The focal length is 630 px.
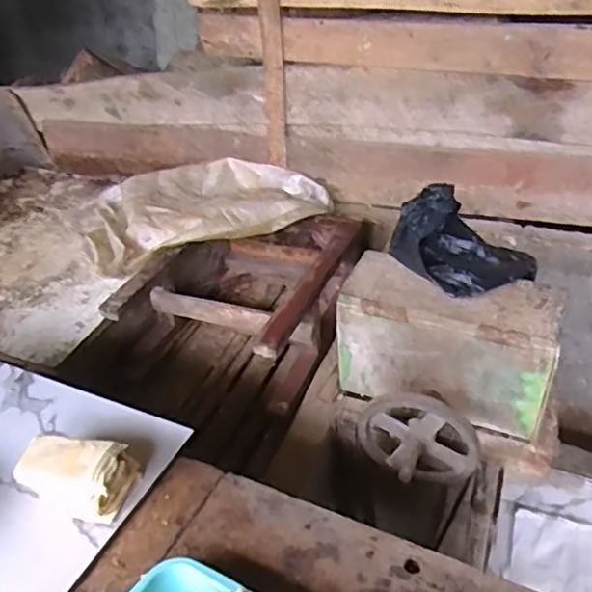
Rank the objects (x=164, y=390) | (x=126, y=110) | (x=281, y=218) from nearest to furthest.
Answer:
(x=164, y=390) < (x=281, y=218) < (x=126, y=110)

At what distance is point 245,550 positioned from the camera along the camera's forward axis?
2.520 ft

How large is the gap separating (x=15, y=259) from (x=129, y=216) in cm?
40.4

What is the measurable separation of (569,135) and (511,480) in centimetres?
86.5

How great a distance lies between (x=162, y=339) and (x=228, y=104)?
69.8cm

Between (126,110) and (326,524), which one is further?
(126,110)

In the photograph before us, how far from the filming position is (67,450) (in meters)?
0.813

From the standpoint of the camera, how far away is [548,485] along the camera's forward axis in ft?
5.188

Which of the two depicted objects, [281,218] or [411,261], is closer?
[411,261]

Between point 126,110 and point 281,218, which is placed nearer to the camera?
point 281,218

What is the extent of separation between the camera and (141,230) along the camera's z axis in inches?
64.93

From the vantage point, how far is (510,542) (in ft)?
5.149

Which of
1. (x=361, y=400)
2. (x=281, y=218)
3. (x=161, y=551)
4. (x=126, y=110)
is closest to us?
(x=161, y=551)

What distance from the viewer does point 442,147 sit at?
1.667 metres

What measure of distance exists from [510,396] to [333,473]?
0.364 m

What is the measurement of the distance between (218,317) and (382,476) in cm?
55.7

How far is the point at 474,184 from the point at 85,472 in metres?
1.292

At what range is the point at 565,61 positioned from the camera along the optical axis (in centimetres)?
142.2

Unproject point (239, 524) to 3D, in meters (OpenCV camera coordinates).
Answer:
(-0.071, 0.289, 0.799)

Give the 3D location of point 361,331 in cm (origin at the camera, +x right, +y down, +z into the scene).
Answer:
(11.1, 6.0, 108.3)

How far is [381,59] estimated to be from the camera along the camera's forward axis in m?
1.569

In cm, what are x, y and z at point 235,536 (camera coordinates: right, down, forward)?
(-7.5, 29.9, 78.7)

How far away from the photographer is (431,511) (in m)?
1.195
